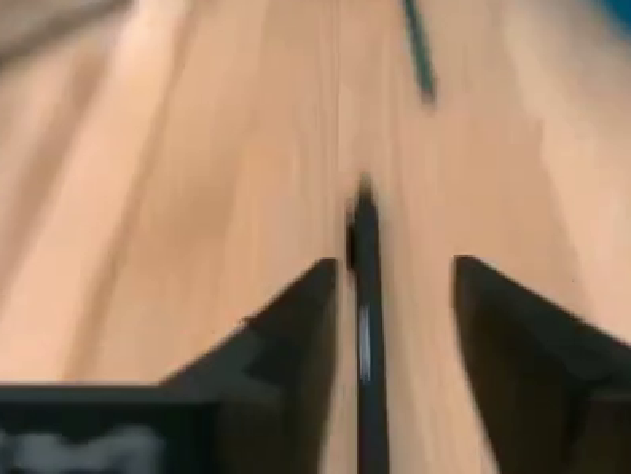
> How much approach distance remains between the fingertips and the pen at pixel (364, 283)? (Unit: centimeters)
6.8 centimeters
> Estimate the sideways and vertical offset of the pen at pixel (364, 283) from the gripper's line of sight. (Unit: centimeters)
left: 0.4 centimeters, down: 4.2 centimeters
